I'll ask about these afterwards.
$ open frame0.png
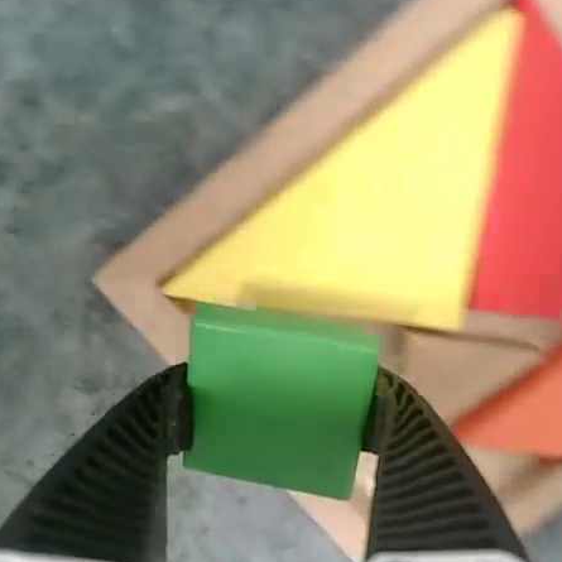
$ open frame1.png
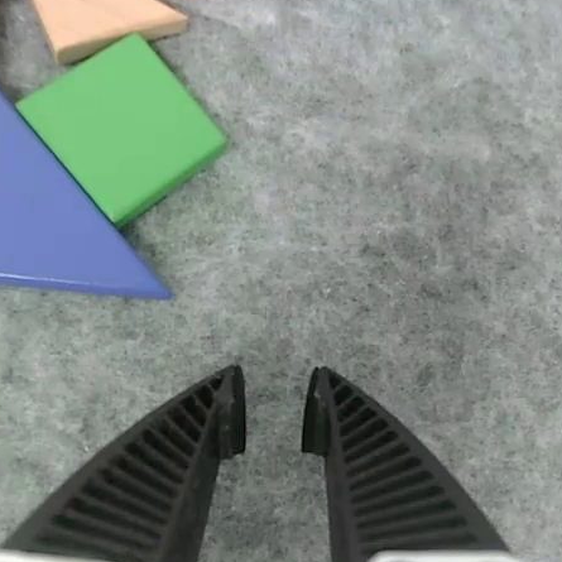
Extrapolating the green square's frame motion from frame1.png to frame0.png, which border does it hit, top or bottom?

Bottom.

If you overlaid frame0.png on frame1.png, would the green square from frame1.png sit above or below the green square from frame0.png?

Above.

